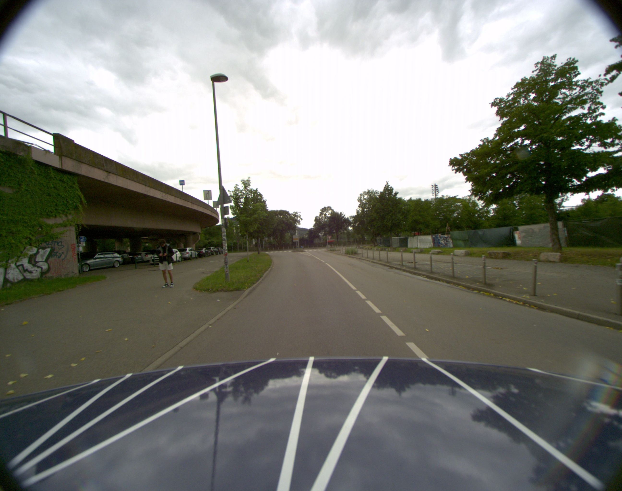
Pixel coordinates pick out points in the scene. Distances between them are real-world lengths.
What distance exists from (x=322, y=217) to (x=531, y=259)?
64.8m

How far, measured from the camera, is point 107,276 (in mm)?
13863

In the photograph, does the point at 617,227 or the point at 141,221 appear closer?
the point at 617,227

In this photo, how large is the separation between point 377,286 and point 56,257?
14.9 m

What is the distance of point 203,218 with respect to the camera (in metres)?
38.4

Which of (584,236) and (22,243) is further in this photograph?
(584,236)

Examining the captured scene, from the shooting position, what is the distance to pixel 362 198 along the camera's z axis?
4189 cm

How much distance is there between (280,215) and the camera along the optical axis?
7589 cm

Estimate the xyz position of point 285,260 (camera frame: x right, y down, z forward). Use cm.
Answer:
(-269, 133, 2224)

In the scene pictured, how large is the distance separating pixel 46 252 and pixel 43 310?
20.5 ft

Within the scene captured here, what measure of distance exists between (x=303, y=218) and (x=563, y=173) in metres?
68.1

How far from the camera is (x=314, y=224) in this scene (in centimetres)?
7772

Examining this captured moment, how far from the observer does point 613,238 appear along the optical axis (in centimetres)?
1233

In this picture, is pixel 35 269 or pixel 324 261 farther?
pixel 324 261

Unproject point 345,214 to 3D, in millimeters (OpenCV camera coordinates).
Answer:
(10847, -10851, 70829)

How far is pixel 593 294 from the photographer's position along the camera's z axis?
5.62 metres

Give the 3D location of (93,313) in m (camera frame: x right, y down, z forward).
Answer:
(-5.71, 1.71, 5.70)

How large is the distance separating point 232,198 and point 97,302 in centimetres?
1097

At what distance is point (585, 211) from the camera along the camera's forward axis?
5832cm

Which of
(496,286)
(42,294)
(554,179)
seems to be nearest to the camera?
(496,286)

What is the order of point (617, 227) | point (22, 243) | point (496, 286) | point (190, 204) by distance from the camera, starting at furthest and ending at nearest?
point (190, 204)
point (617, 227)
point (22, 243)
point (496, 286)

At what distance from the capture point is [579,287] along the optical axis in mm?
6213

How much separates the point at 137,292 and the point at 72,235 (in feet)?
22.8
